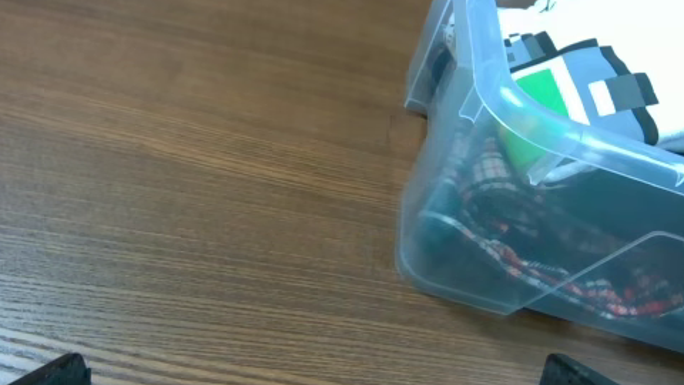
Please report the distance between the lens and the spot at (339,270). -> 263 millimetres or so.
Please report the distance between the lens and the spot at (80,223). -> 239 millimetres or so.
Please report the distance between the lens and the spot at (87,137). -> 277 millimetres or so.
